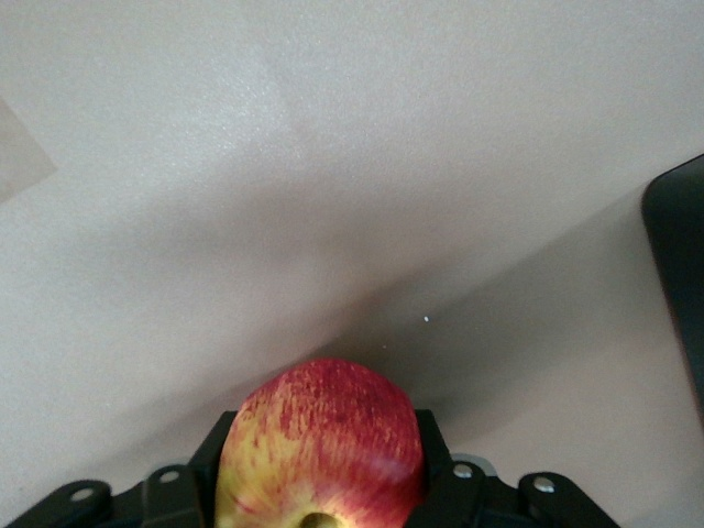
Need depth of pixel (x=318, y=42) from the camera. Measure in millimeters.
That's 143 millimeters.

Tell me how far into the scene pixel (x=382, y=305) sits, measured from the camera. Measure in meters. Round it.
Approximately 0.17 meters.

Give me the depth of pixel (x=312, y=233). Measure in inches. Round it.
It's roughly 6 inches from the lens.

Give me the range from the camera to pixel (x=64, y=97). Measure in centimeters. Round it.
It's about 14 centimeters away.

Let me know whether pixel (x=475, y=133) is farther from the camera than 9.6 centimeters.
Yes

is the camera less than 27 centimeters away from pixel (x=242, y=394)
Yes

